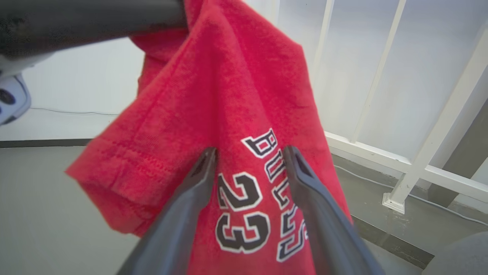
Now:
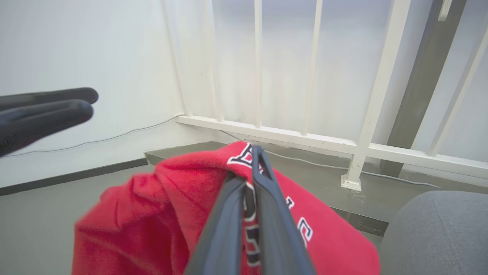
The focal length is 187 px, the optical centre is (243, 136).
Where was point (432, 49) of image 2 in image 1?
out of view
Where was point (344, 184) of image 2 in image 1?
[386, 203]
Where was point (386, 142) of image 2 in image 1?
[442, 167]
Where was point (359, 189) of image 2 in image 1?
[402, 212]
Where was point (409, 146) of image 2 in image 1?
[469, 177]
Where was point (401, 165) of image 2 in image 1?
[455, 195]
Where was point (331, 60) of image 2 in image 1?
[398, 68]
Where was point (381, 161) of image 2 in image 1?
[431, 187]
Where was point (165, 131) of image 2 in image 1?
hidden
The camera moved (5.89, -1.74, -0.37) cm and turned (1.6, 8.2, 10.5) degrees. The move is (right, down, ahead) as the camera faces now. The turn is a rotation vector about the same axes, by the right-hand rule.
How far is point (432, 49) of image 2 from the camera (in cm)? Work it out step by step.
Match in image 1: out of view, so can't triangulate
Depth ≈ 59.3 cm
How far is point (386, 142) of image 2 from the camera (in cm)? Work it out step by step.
Match in image 1: (442, 167)
Lens distortion: too large to triangulate
Depth ≈ 84.3 cm
